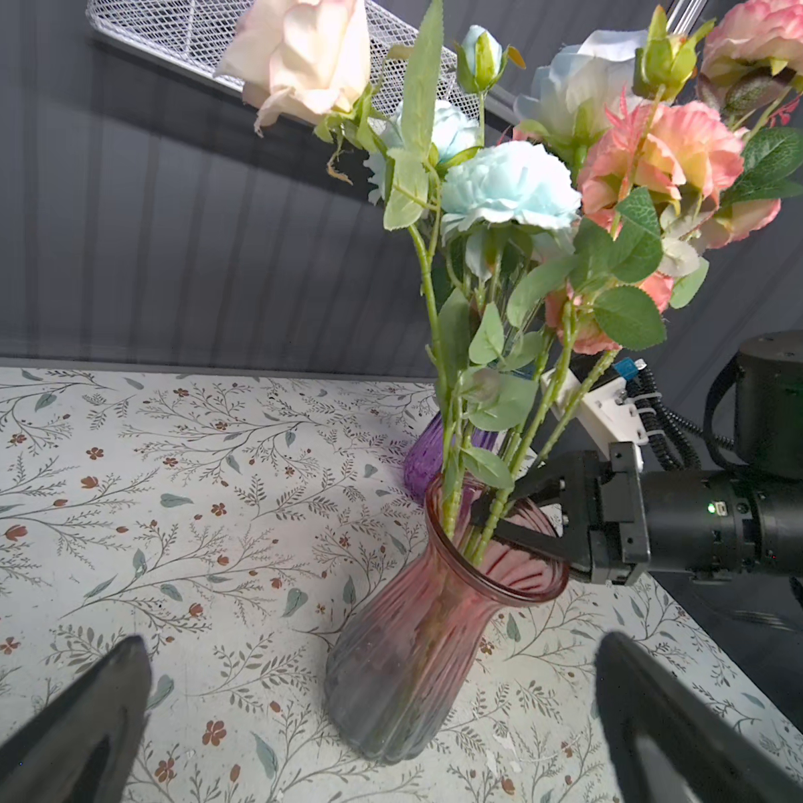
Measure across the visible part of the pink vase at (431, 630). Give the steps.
Real span ≈ 18.7 cm
Endpoints: (352, 746), (493, 542)
Apparent span = √((493 − 352)² + (746 − 542)²) = 248 px
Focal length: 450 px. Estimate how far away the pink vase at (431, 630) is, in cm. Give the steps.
Distance from the camera = focal length × real span ÷ apparent span = 450 × 18.7 ÷ 248 = 33.9 cm
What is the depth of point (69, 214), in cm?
51.0
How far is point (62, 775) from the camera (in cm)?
6.8
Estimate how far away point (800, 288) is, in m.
0.598
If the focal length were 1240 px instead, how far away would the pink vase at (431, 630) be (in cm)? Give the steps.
Distance from the camera = focal length × real span ÷ apparent span = 1240 × 18.7 ÷ 248 = 93.5 cm
